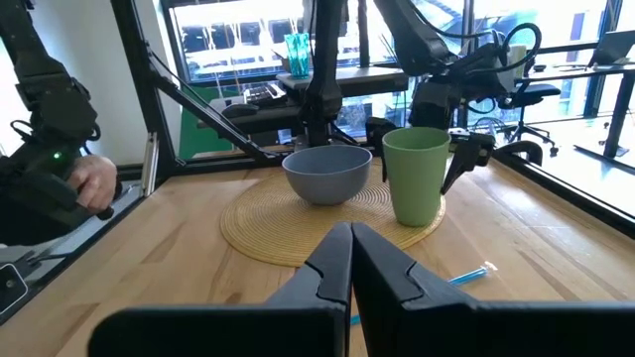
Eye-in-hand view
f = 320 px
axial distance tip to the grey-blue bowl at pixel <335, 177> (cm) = 33.8
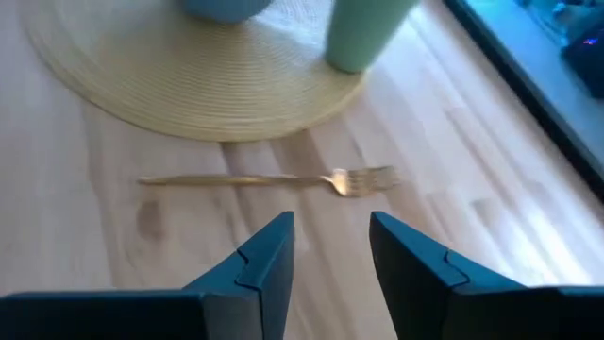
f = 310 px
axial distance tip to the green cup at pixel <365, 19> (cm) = 21.6
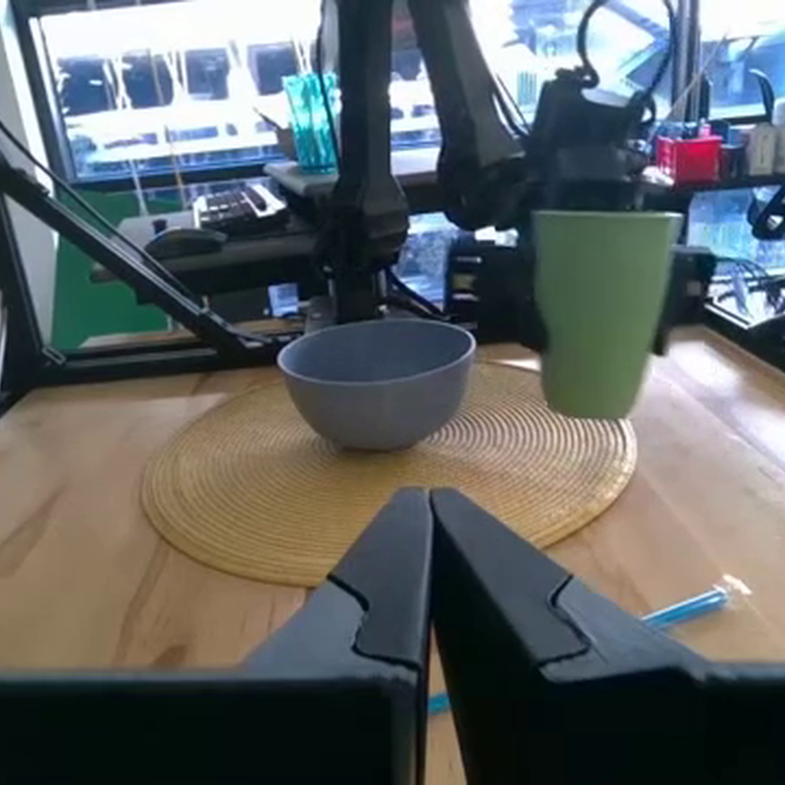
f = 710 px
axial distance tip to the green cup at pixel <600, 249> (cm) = 30.1
